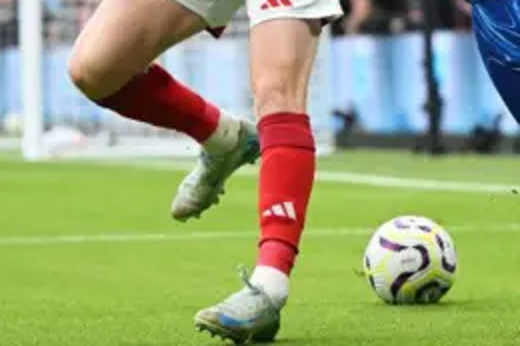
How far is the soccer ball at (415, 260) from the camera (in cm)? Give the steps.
Edge pixels: (362, 260), (458, 260)
Real span ≈ 30.6 cm
Span in the image = 458 − 362 = 96 px
Focal length ≈ 2280 px
Distance from the camera = focal length × real span / span in the image = 2280 × 30.6 / 96 = 726.8 cm
